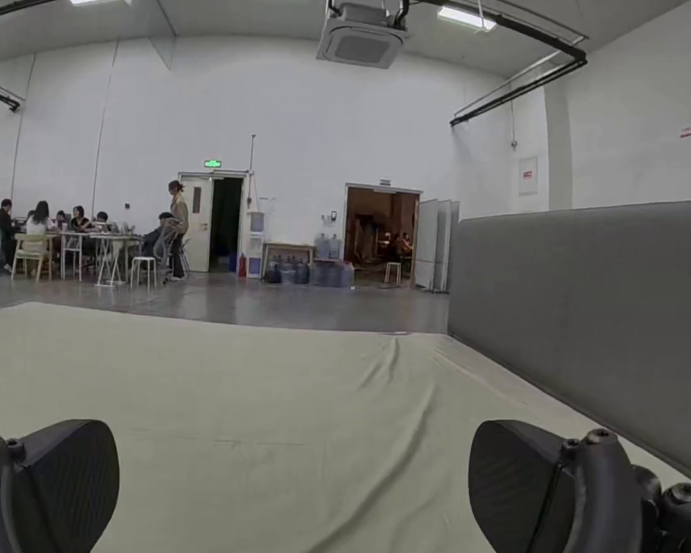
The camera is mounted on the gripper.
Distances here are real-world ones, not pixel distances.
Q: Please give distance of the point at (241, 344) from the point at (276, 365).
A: 0.22 metres.
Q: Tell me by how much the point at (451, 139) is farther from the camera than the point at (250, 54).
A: 1.15 metres.
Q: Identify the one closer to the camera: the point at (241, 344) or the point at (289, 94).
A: The point at (241, 344).
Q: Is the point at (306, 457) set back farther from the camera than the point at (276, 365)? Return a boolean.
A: False
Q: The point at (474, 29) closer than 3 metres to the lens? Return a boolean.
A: False
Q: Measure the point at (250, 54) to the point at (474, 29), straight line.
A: 4.82 metres.
